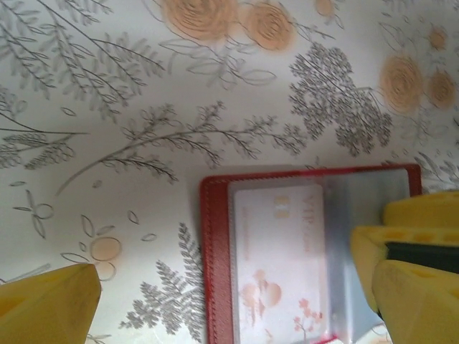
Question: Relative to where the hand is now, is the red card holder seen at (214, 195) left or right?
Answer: left

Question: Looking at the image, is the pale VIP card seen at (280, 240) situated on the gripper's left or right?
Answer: right

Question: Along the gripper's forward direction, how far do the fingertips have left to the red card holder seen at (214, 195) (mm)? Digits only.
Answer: 50

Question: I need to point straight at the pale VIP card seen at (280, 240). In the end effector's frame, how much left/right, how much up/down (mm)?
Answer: 24 to the right / 26 down

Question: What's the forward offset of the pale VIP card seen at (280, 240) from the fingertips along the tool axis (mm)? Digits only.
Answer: 49

